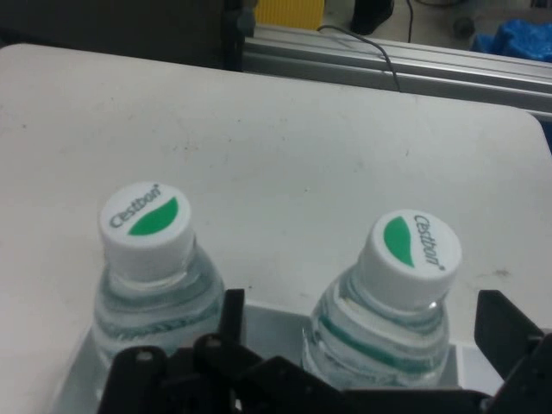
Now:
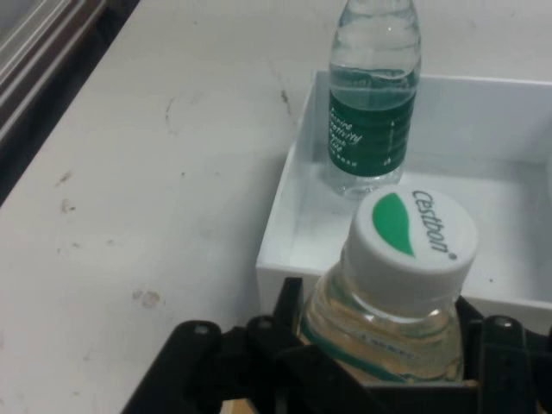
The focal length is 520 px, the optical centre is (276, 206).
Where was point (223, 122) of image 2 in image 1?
[13, 297]
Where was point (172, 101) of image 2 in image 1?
out of view
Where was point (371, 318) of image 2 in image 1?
moved
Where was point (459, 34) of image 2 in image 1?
[344, 175]
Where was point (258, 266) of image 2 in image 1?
out of view
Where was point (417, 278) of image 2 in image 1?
moved
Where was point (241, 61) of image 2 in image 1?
[67, 192]
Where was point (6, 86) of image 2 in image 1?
out of view
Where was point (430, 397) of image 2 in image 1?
on the gripper
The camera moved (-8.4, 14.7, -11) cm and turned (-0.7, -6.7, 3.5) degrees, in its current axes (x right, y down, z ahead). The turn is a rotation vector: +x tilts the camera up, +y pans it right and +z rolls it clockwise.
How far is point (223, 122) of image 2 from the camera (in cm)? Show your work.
Same point in image 1: (13, 297)
Lens distortion: small
With the camera's turn undone = (13, 297) rotated by (0.7, 6.7, -3.5) degrees = (91, 299)
Disparity in y = 299 - 122 = 177 px
Pixels from centre = 299 - 206 = 93 px
Depth = (focal length * move down - pixels from centre * move ahead) / disparity = (520 * 14.7 - 93 * (-11)) / 177 = (7644 - (-1023)) / 177 = 8667 / 177 = 49.0 cm
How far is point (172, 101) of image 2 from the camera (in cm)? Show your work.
Same point in image 1: out of view, so can't triangulate
Depth by eye ≈ 52.0 cm
